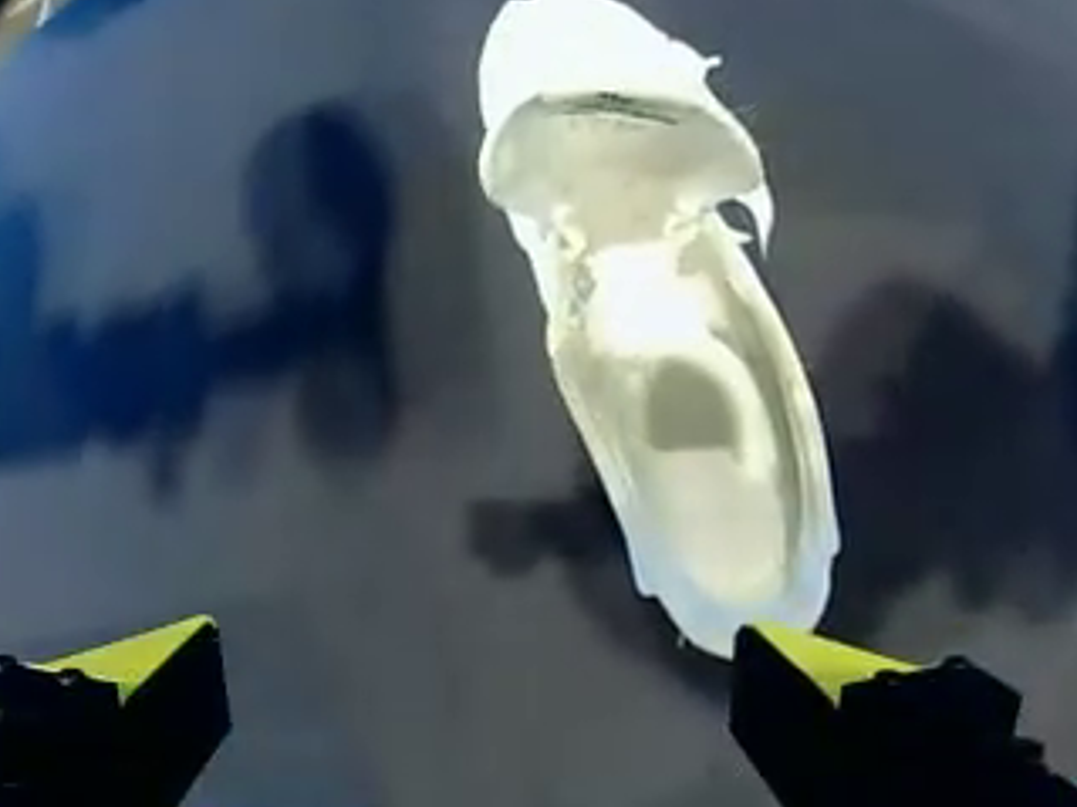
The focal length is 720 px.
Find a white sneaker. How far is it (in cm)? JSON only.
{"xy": [612, 157], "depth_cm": 18.6}
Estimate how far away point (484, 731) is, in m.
0.327
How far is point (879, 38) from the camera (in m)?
0.288
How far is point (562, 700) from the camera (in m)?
0.316
